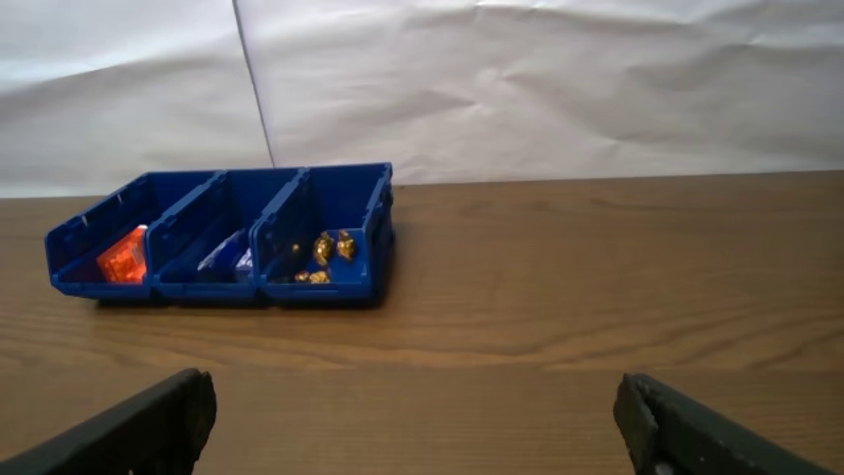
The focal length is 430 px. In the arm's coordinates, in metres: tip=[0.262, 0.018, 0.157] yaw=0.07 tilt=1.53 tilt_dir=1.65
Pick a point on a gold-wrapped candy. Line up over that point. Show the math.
Gold-wrapped candy: at (347, 248)
Going straight down, the gripper lands: below the picture
Gap right in the picture ~ -0.097 m
Gap up in the picture ~ 0.317 m
Picture right, in the arm's axes = (cos(yaw), sin(yaw)) = (cos(0.07), sin(0.07)) = (0.998, 0.070)
Picture up, in the arm's axes = (-sin(yaw), cos(yaw)) = (-0.070, 0.998)
Move = gap right * picture right + gap up * picture up = -0.097 * (0.998, 0.070) + 0.317 * (-0.070, 0.998) = (-0.119, 0.310) m
Goal = tip + move = (0.262, 0.018) + (-0.119, 0.310) = (0.143, 0.328) m
Distance to move = sqrt((-0.119)**2 + 0.310**2) = 0.332 m
Lined up to begin with (within 0.02 m)? 0.332 >= 0.02, so no
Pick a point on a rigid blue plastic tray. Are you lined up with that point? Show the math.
Rigid blue plastic tray: at (282, 203)
Going straight down, the gripper lands: below the picture
Gap right in the picture ~ -0.141 m
Gap up in the picture ~ 0.289 m
Picture right, in the arm's axes = (cos(yaw), sin(yaw)) = (cos(0.07), sin(0.07)) = (0.998, 0.070)
Picture up, in the arm's axes = (-sin(yaw), cos(yaw)) = (-0.070, 0.998)
Move = gap right * picture right + gap up * picture up = -0.141 * (0.998, 0.070) + 0.289 * (-0.070, 0.998) = (-0.161, 0.279) m
Goal = tip + move = (0.262, 0.018) + (-0.161, 0.279) = (0.101, 0.297) m
Distance to move = sqrt((-0.161)**2 + 0.279**2) = 0.322 m
Lined up (within 0.02 m)? 0.322 >= 0.02, so no
